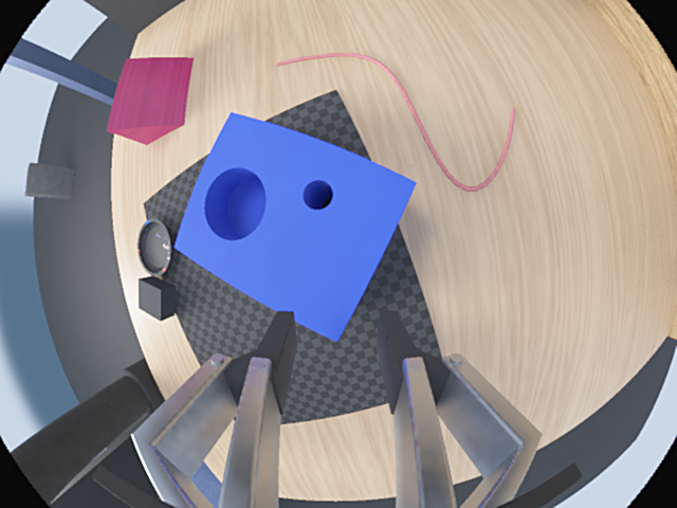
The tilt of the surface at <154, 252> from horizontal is 0 deg.
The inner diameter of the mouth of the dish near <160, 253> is 6.0 centimetres.
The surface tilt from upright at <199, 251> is 90 deg.
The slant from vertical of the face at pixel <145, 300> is 90 deg.
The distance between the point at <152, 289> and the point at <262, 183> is 19.1 centimetres.
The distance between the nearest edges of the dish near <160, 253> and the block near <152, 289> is 0.5 centimetres.
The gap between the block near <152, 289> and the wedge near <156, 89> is 17.7 centimetres.
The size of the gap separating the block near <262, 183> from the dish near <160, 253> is 6.3 centimetres.
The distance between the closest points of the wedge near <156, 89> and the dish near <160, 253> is 11.0 centimetres.
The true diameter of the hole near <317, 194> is 1.9 centimetres.
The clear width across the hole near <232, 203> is 4.9 centimetres.
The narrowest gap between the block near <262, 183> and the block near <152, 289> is 8.5 centimetres.
